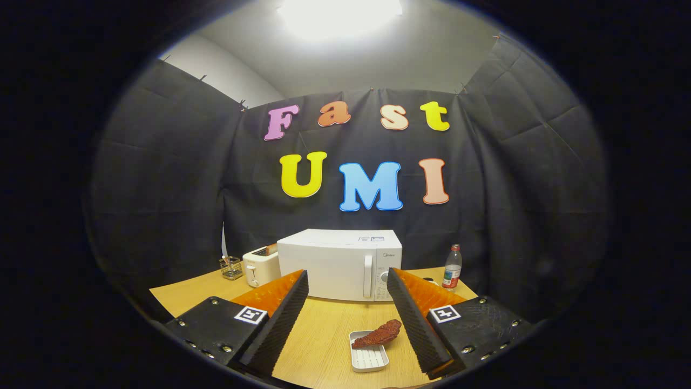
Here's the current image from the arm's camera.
[INFO] farther of the spot at [421, 274] and the spot at [327, 314]: spot at [421, 274]
[INFO] the spot at [282, 102] depth estimate (centimetres): 106.3
[INFO] more remote of the spot at [208, 267] and the spot at [262, 282]: spot at [208, 267]
[INFO] depth to the spot at [331, 327] (centimetres): 34.9
[INFO] the spot at [262, 282] distance from the spot at [331, 327] (centimetres): 30.7
[INFO] depth at the spot at [471, 196] (centimetres): 80.6
